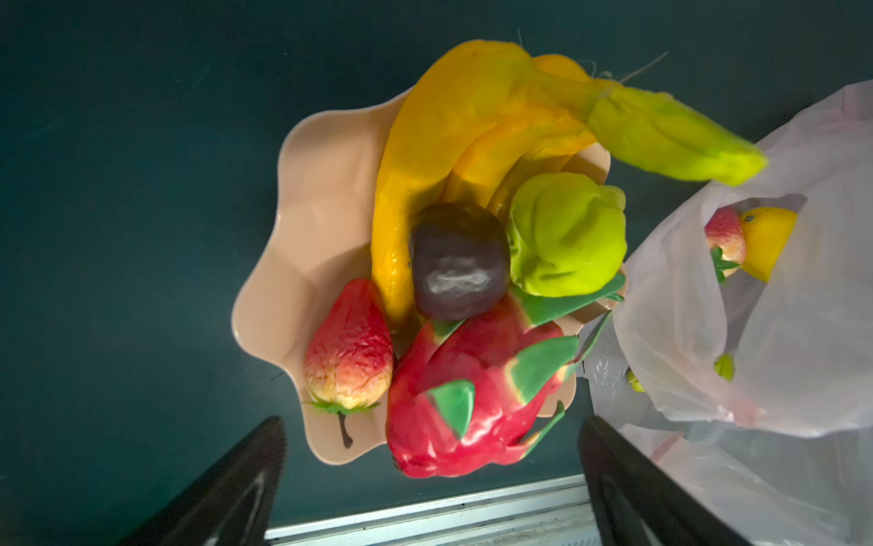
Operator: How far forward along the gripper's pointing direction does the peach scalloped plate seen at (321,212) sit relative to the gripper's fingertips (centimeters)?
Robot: 11.5 cm
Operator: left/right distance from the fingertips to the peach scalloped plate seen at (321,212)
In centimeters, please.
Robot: 6.7 cm to the left
